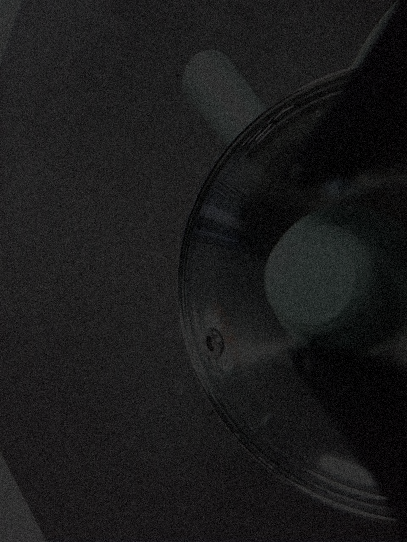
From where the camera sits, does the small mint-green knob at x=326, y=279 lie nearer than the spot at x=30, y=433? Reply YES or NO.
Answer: YES
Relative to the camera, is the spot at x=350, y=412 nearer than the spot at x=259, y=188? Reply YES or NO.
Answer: YES
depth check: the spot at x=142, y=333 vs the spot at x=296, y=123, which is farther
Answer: The spot at x=142, y=333
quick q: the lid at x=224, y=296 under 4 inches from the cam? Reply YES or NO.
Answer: NO
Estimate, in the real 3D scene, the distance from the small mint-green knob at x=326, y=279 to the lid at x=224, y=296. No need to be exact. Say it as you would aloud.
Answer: Three inches
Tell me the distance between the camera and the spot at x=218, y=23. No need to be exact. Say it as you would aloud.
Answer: Fourteen inches
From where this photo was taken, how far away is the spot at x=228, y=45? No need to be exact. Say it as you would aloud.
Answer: Fourteen inches
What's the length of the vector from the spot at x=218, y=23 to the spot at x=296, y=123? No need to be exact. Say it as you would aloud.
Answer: Ten inches
